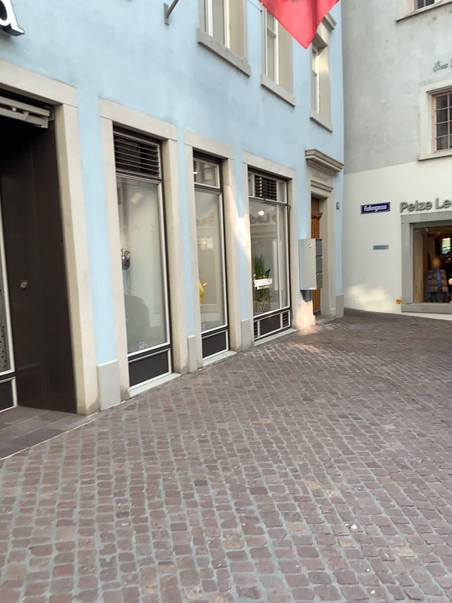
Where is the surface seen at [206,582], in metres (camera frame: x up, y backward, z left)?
(-1.20, -2.25, 0.09)

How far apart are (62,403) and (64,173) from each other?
198cm

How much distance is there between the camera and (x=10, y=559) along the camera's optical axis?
236cm

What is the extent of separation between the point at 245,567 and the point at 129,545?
0.56 m

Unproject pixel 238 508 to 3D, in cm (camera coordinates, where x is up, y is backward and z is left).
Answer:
(-114, -290, -7)

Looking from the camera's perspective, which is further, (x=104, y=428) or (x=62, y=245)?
(x=62, y=245)

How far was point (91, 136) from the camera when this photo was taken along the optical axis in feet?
15.3

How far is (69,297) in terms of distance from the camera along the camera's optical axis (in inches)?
176

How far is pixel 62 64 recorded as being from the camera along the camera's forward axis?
4.30 metres

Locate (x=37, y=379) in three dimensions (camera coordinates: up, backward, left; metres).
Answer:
(-0.70, -4.72, 1.69)

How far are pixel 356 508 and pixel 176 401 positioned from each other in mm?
2328

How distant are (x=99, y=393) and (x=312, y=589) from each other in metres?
2.93

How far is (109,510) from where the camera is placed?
2823 mm

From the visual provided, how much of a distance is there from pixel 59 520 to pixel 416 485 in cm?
213

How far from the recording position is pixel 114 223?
4912mm

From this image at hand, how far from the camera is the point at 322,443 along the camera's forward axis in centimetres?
395

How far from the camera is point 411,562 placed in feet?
8.11

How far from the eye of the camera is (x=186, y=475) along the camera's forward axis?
3300 millimetres

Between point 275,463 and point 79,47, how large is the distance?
3.72 m
